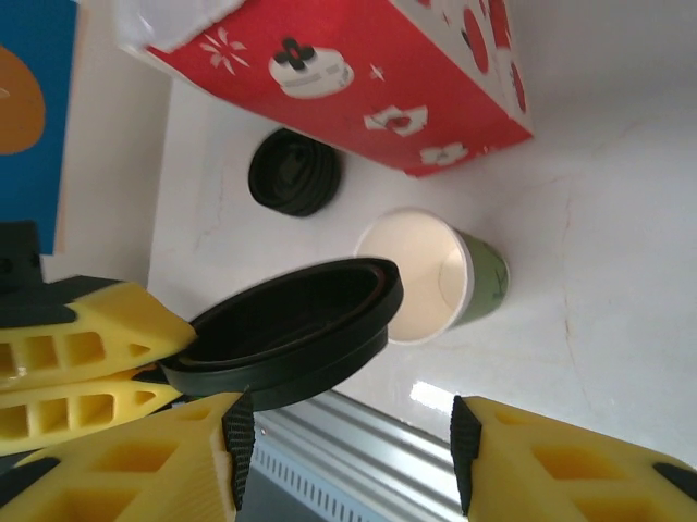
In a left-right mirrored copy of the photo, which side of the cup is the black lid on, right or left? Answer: right
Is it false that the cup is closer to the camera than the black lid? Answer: yes
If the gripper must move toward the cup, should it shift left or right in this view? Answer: right
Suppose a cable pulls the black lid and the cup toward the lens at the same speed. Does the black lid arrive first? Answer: yes
